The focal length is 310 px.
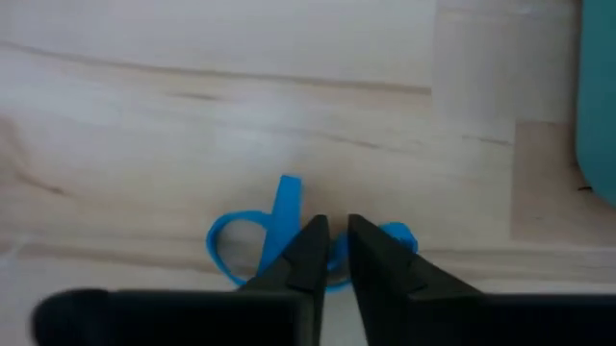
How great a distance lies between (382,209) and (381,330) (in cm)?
4.0

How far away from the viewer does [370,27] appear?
0.335ft

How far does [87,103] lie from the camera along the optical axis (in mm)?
102

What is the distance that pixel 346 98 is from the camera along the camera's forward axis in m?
0.102

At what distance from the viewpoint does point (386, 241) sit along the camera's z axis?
8.2cm

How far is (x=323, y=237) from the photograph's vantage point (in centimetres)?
8.6

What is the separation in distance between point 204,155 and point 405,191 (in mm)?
67

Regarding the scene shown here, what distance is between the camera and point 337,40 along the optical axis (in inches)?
4.02

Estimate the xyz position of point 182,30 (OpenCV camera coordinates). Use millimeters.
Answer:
(-41, -47, 102)

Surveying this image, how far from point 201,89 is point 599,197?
0.450 ft

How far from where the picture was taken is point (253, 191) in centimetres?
10.2

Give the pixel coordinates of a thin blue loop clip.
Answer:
[279,231]

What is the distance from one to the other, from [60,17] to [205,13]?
47 millimetres

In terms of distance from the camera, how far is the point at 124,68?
0.333 feet

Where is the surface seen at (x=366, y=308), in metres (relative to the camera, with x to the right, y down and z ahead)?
(0.016, 0.036, 0.084)
